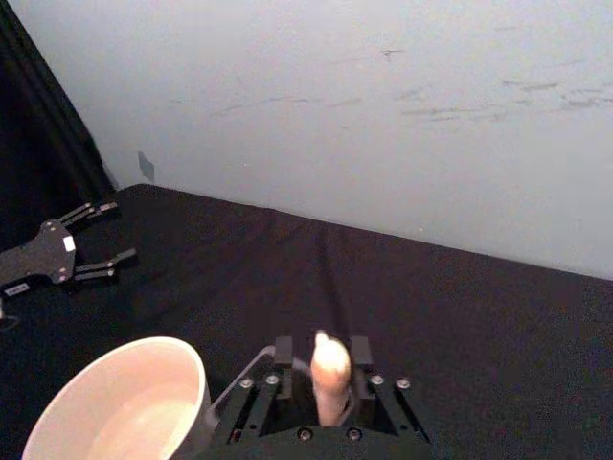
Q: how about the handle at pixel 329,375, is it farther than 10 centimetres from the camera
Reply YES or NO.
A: YES
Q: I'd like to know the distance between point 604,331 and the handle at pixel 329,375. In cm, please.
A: 29
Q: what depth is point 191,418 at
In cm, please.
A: 25
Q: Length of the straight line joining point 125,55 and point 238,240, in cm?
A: 37
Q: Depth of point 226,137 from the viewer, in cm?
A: 59
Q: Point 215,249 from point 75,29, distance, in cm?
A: 50
